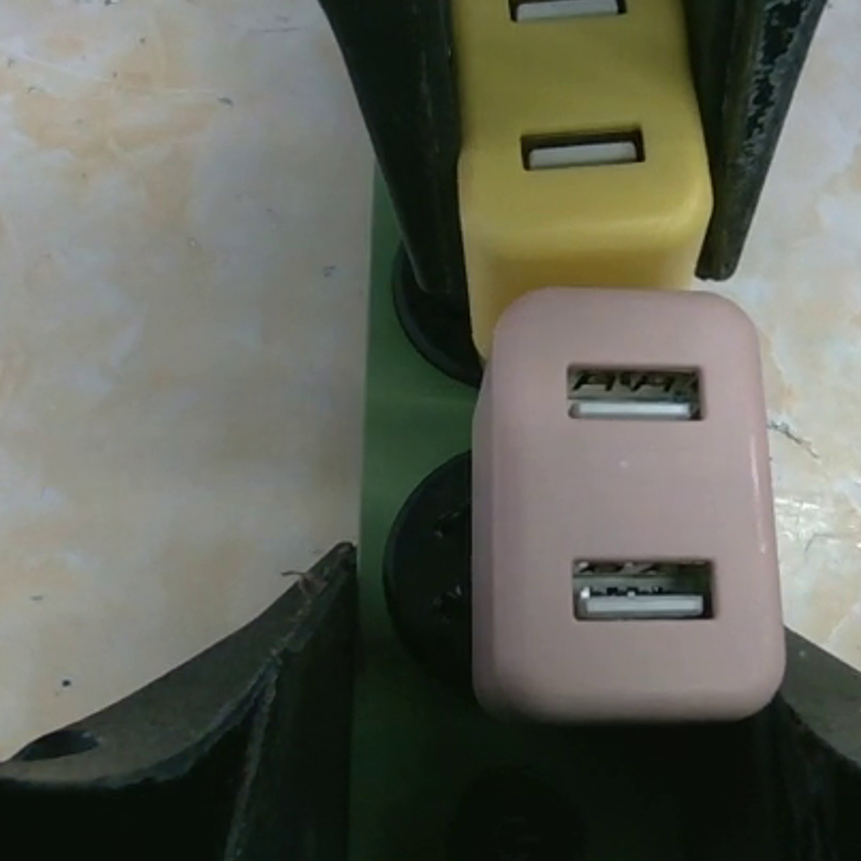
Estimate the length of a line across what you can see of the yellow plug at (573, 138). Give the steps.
Physical size ≈ 2.4 cm
Endpoints: (463, 150), (701, 126)
Size in the image = √((701 - 463)² + (150 - 126)²) = 239 px
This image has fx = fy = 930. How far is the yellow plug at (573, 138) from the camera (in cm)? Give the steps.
Distance = focal length · physical size / size in the image = 930 · 2.4 / 239 = 9.3 cm
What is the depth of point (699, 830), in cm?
11.2
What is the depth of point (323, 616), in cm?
11.2
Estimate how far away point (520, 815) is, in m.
0.119
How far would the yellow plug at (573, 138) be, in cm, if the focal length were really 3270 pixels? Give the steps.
Distance = focal length · physical size / size in the image = 3270 · 2.4 / 239 = 32.8 cm
